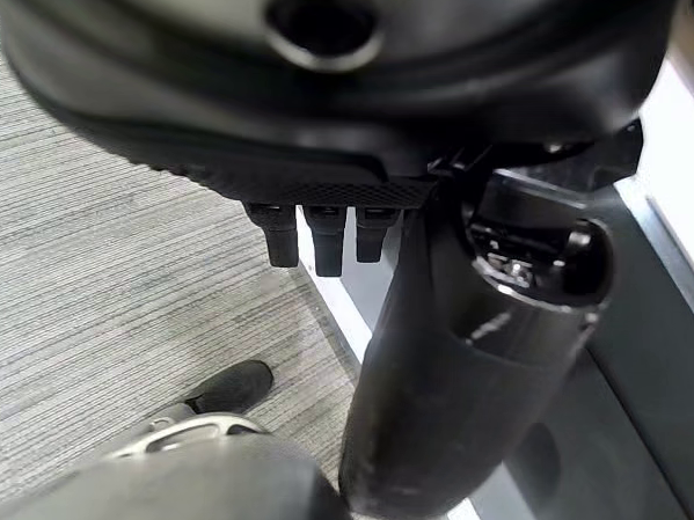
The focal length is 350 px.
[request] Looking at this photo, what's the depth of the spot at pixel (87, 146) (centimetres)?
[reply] 57.5
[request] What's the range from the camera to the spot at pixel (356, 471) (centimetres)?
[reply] 8.9
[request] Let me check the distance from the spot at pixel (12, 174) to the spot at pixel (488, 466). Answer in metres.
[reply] 0.732
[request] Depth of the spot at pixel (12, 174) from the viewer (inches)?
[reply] 21.7
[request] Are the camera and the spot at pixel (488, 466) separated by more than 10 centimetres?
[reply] no
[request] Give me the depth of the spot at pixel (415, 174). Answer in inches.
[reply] 2.5
